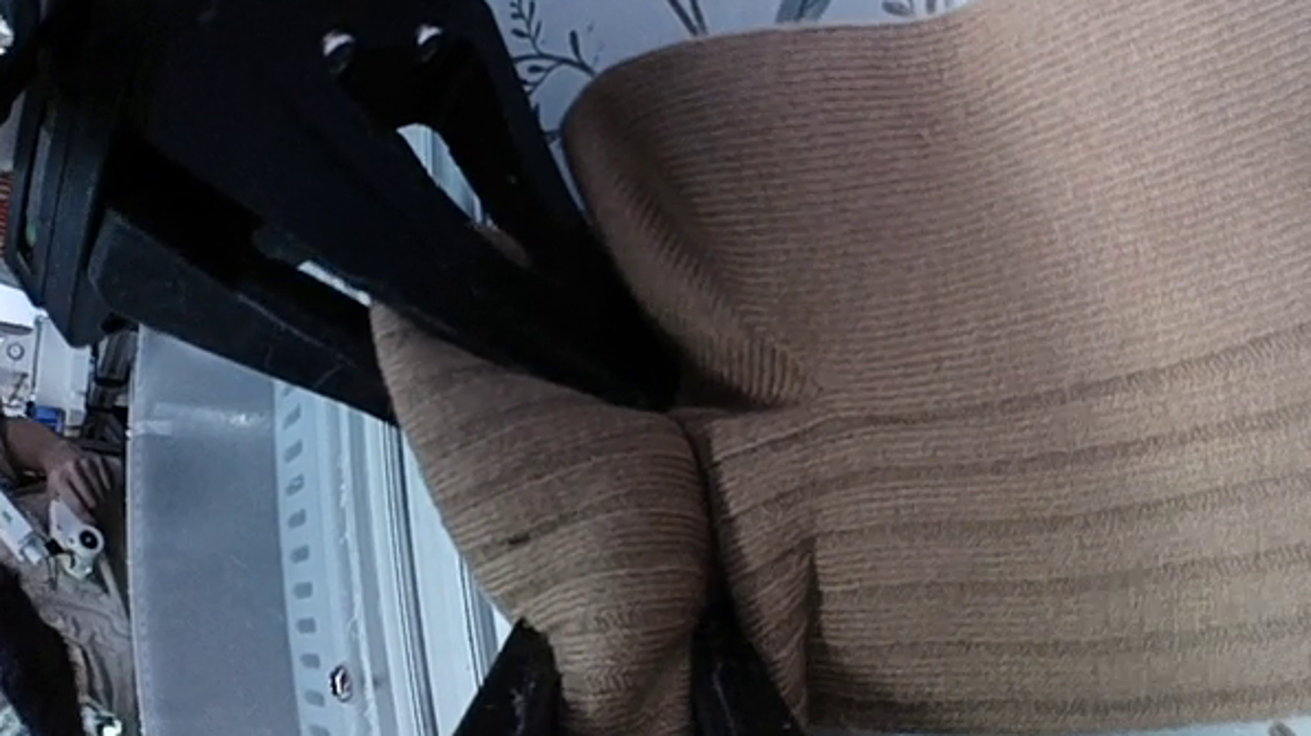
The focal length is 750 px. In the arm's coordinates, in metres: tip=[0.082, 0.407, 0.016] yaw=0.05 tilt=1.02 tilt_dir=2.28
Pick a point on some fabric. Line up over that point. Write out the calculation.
Fabric: at (999, 342)
Where the gripper would land: (668, 634)
Offset right in the image ≈ 0.051 m
Offset up in the image ≈ 0.035 m
Image right, in the arm's axes = (cos(yaw), sin(yaw)) = (cos(0.05), sin(0.05)) = (0.999, 0.050)
Image up, in the arm's axes = (-sin(yaw), cos(yaw)) = (-0.050, 0.999)
Move = offset right · image right + offset up · image up = 0.051 · (0.999, 0.050) + 0.035 · (-0.050, 0.999) = (0.049, 0.038) m
New position = tip + move = (0.082, 0.407) + (0.049, 0.038) = (0.131, 0.445) m
Length of the move = √(0.049² + 0.038²) = 0.062 m
Lined up before moving (within 0.02 m)? 0.062 ≥ 0.02, so no
